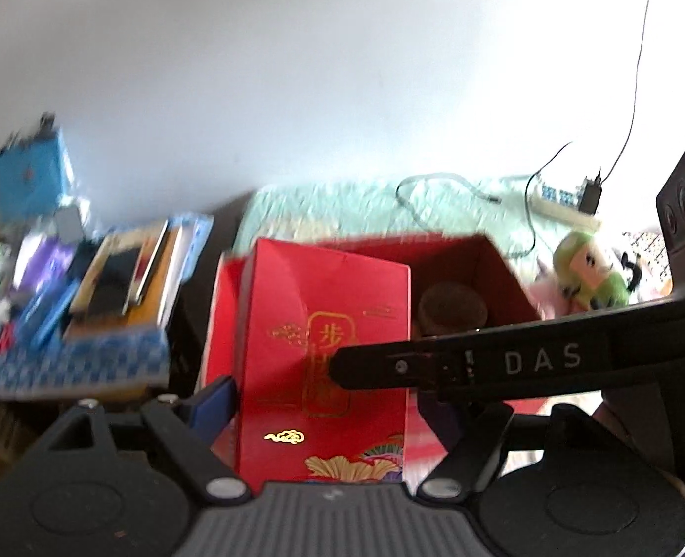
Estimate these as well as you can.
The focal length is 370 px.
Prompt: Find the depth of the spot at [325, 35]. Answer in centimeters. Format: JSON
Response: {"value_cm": 56.7}

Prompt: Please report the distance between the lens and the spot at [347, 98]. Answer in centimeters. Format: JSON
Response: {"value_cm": 64.9}

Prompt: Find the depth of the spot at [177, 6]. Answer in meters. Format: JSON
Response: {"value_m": 0.489}

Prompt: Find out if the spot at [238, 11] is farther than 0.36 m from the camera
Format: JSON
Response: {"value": true}

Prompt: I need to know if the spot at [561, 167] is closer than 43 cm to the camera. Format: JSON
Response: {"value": false}

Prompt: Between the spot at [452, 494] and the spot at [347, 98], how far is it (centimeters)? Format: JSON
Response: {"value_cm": 70.7}

